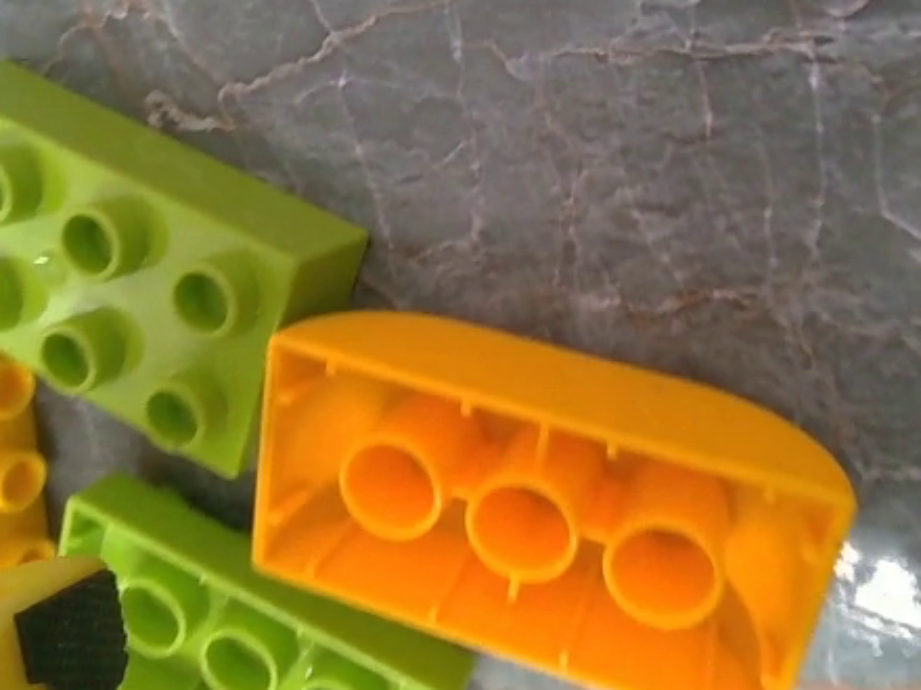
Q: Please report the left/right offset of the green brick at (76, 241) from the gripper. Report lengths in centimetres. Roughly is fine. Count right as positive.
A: -5
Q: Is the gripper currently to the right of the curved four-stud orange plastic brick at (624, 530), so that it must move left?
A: No
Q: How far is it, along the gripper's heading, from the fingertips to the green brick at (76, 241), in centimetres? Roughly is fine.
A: 2
